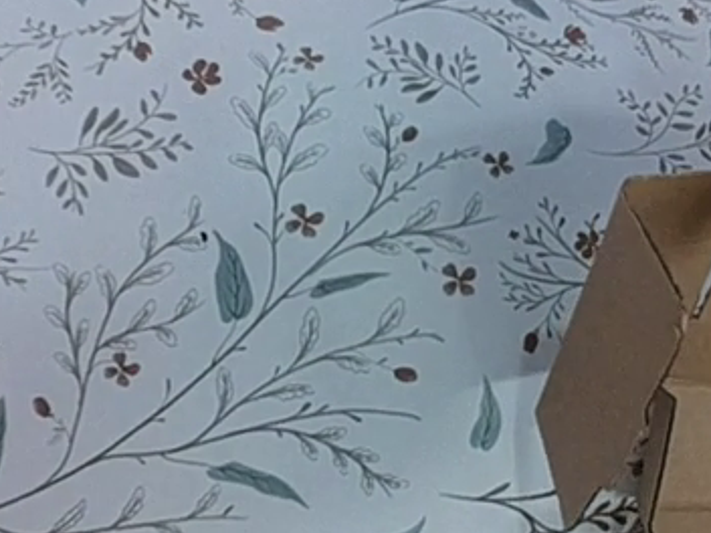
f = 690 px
[request] Camera-to-floral cloth at (229,196) range? (in inches) Digits only.
[reply] 10.3
[request] When you look at this picture and think about how far things are from the camera, which would you say is nearer, pixel (110,449) or pixel (277,3)?
[reply] pixel (110,449)
[request] Range to pixel (606,269)? (in inches) Digits only.
[reply] 7.1
[request] Can you measure the side wall at (602,360) to pixel (360,505)? (in inches) Digits only.
[reply] 3.9
